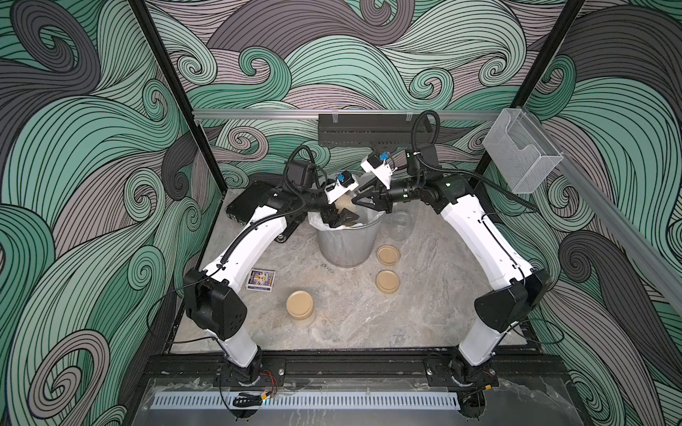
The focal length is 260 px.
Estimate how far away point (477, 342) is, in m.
0.589
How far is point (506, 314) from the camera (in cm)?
45.1
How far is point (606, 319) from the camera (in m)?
0.654
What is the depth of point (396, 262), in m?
0.980
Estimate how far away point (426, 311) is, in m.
0.869
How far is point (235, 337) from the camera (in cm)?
49.3
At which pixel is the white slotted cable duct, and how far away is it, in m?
(206, 400), 0.712 m
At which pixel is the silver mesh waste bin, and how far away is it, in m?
(347, 247), 0.859 m
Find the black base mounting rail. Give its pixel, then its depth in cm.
(425, 369), 75.2 cm
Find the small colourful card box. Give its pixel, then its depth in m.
(259, 279), 0.919 m
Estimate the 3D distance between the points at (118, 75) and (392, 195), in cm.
77.3
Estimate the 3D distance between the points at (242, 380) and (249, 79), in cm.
91.5
